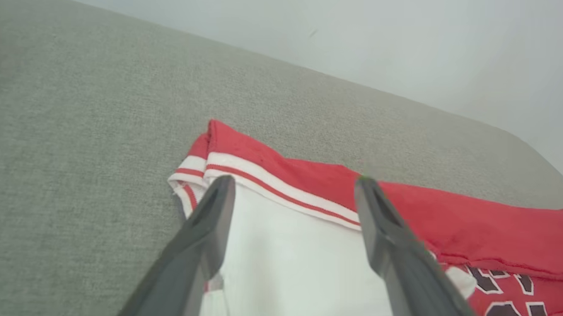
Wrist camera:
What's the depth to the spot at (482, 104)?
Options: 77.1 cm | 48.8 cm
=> 77.1 cm
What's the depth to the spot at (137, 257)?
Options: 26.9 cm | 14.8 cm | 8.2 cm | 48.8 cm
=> 14.8 cm
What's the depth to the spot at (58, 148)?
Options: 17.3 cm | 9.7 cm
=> 17.3 cm
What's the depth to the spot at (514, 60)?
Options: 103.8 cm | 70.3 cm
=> 70.3 cm
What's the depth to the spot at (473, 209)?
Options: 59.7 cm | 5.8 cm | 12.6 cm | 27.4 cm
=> 27.4 cm
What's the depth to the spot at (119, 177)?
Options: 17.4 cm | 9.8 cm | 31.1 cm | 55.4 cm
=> 17.4 cm
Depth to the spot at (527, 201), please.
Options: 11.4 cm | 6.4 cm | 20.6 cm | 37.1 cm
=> 37.1 cm
